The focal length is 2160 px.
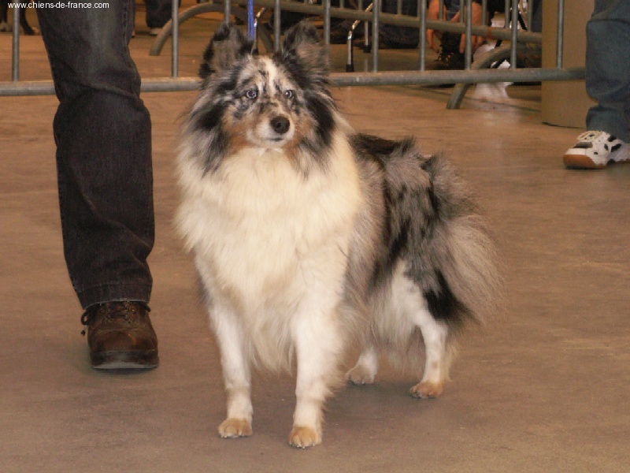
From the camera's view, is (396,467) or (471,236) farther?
(471,236)

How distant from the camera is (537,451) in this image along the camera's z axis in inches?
202

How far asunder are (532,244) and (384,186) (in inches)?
120

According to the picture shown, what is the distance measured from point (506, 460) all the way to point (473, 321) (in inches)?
53.4

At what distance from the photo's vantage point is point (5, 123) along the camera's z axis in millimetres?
14406

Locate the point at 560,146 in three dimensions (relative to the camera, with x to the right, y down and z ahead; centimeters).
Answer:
(151, -56, 1330)

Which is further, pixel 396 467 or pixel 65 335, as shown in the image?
pixel 65 335

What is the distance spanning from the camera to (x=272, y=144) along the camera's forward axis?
527 centimetres

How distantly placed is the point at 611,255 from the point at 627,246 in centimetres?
30

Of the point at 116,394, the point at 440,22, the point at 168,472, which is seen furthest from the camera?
the point at 440,22

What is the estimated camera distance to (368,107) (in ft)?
52.6

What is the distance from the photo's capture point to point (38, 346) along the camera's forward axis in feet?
21.7

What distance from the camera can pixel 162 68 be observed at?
753 inches

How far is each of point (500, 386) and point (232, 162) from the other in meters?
1.13

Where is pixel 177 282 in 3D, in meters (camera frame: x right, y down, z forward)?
(-0.50, 0.17, 7.91)

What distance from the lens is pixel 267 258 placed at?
5.40 meters

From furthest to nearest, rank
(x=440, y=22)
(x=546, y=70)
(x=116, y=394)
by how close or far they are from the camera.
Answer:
(x=440, y=22), (x=546, y=70), (x=116, y=394)

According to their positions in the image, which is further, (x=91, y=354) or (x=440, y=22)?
(x=440, y=22)

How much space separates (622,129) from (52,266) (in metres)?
4.71

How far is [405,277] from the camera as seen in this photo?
605cm

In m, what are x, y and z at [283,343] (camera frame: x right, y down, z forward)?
(-0.08, 0.28, 5.56)

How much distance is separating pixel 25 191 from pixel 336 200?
17.4 ft

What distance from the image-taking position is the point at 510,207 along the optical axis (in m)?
10.2
